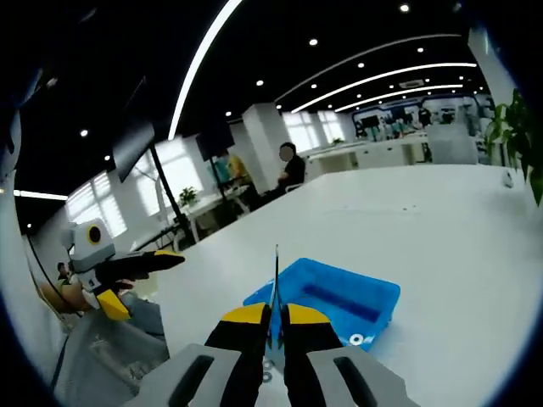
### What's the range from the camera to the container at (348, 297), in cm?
21.7 centimetres, roughly.

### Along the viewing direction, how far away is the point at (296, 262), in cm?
I'd estimate 27.6 centimetres.

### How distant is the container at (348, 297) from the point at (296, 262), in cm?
9.8 centimetres

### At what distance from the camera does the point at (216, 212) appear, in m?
It's about 2.679 metres away.

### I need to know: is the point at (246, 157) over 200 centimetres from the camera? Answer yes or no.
Yes.

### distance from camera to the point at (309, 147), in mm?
Its depth is about 5227 millimetres.

